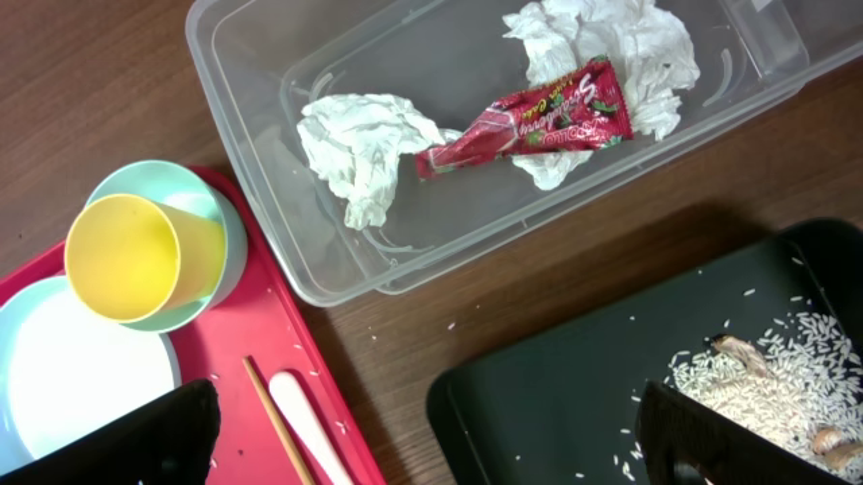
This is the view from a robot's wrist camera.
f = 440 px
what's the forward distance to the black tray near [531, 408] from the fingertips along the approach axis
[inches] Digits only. 6.0
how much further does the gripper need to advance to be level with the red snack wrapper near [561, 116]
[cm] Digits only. 20.7
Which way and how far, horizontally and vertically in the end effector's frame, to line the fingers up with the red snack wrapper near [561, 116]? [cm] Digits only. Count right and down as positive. [8.2, -2.9]
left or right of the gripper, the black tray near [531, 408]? right
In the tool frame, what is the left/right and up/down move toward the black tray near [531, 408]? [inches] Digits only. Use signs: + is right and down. [2.8, 6.2]
